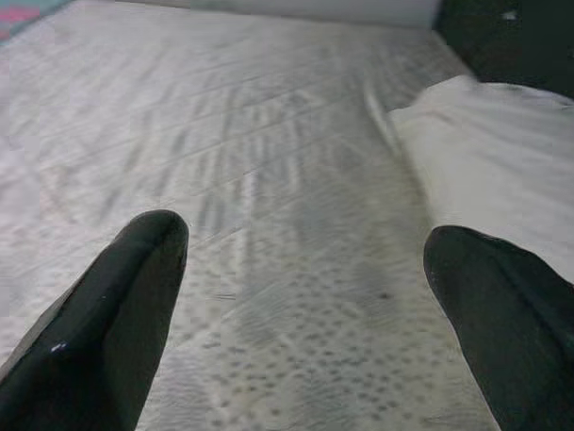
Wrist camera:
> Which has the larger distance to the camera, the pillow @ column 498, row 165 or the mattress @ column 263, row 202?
the mattress
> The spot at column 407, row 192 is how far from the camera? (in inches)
~25.1 in
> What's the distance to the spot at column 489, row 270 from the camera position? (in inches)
~3.0 in
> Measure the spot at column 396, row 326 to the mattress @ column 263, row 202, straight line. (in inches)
~10.2 in
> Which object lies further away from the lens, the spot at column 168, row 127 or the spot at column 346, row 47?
the spot at column 346, row 47
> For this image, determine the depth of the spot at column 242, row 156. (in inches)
~26.0 in
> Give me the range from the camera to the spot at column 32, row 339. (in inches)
~2.3 in
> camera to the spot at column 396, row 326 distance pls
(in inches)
~17.7 in
